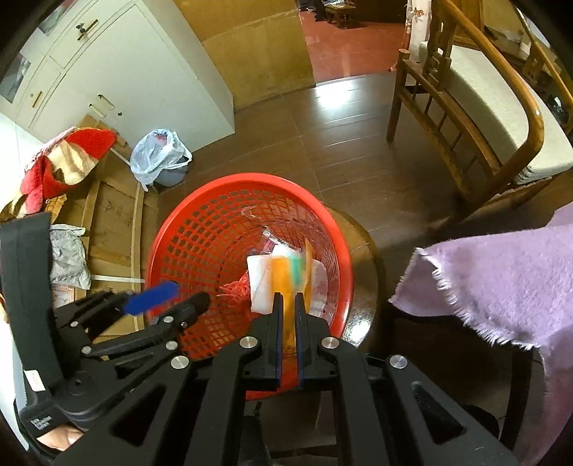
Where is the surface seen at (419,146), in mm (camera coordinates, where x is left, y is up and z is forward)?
(-576, 428, 771)

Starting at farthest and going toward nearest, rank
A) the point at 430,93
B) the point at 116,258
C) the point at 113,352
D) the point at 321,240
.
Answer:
the point at 116,258
the point at 430,93
the point at 321,240
the point at 113,352

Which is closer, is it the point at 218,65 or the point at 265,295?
the point at 265,295

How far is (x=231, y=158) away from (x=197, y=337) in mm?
916

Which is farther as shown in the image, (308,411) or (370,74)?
(370,74)

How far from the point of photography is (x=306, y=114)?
97.1cm

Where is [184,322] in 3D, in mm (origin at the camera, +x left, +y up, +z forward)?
(71, -53, 132)

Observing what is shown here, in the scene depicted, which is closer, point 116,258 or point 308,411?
point 308,411

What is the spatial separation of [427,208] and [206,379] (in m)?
0.867

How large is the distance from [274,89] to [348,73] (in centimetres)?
51.0

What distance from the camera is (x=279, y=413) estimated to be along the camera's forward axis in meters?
0.596

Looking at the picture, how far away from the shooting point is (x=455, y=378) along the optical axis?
510 mm

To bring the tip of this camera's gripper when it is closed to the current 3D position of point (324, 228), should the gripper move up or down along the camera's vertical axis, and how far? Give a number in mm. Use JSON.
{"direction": "up", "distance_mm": 49}

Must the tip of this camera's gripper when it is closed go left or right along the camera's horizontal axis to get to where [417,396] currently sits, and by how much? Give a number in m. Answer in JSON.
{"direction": "right", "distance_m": 0.042}

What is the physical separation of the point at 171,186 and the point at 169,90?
494 millimetres

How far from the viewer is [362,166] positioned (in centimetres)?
81.7

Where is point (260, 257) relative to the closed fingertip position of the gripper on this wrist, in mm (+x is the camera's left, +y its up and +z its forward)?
(36, 20, 153)

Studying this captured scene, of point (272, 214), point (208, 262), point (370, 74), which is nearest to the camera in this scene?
point (272, 214)

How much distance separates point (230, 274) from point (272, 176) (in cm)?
17.4

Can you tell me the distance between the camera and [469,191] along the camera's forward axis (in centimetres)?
39.8

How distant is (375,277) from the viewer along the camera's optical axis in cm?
33.3

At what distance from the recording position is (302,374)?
0.065m

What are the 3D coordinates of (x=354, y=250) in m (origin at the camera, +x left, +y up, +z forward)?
(-0.109, -0.009, 0.348)

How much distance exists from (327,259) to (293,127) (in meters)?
0.936

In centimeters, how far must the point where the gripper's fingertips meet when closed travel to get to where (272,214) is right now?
14.6

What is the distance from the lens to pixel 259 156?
941 mm

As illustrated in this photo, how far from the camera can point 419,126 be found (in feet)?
2.604
